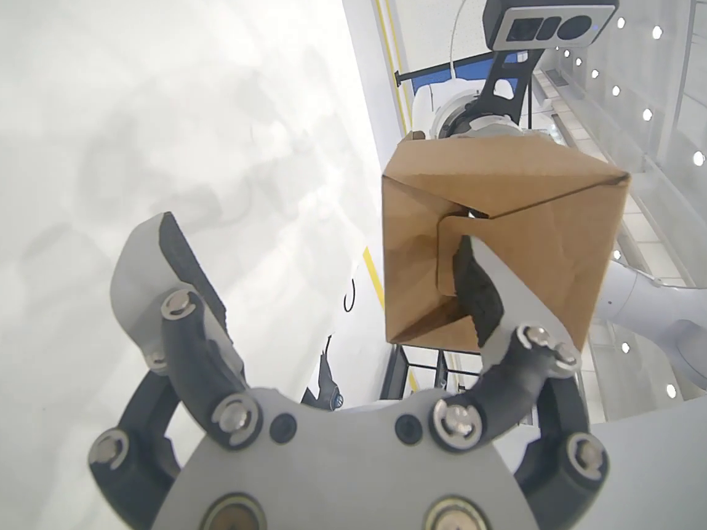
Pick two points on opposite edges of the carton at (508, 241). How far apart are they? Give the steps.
Physical size ≈ 8.7 cm
Opposite edges: (383, 243), (614, 241)
Size in pixels = √((614 − 383)² + (243 − 241)²) = 231 px
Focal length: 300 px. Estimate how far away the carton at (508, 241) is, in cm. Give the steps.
Distance from the camera = focal length × physical size ÷ size in pixels = 300 × 8.7 ÷ 231 = 11.3 cm
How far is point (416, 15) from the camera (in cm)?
247.8
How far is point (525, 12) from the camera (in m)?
0.155
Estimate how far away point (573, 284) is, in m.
0.114
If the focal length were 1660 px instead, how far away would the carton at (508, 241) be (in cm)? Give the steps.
Distance from the camera = focal length × physical size ÷ size in pixels = 1660 × 8.7 ÷ 231 = 62.5 cm
